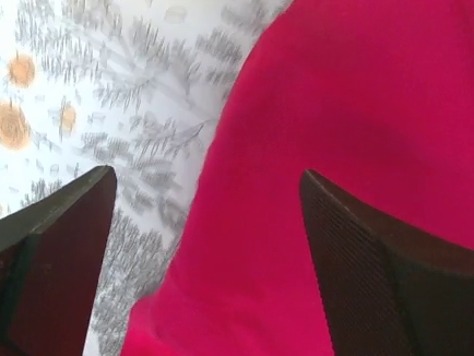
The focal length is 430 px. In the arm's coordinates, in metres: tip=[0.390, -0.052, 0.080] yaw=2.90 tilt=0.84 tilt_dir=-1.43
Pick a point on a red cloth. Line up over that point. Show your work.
Red cloth: at (406, 80)
Spot straight below the gripper: (254, 151)
Offset right in the picture: about 0.065 m
Offset up in the picture: about 0.034 m
Picture right, in the arm's axes = (cos(yaw), sin(yaw)) = (cos(2.90), sin(2.90)) = (-0.971, 0.239)
Picture up, in the arm's axes = (-sin(yaw), cos(yaw)) = (-0.239, -0.971)
Move = offset right * picture right + offset up * picture up = 0.065 * (-0.971, 0.239) + 0.034 * (-0.239, -0.971) = (-0.071, -0.017) m
Target = tip + move = (0.390, -0.052) + (-0.071, -0.017) = (0.319, -0.069) m
Distance to move = sqrt((-0.071)^2 + (-0.017)^2) = 0.073 m
Lined up before moving (within 0.02 m)? 0.073 >= 0.02, so no
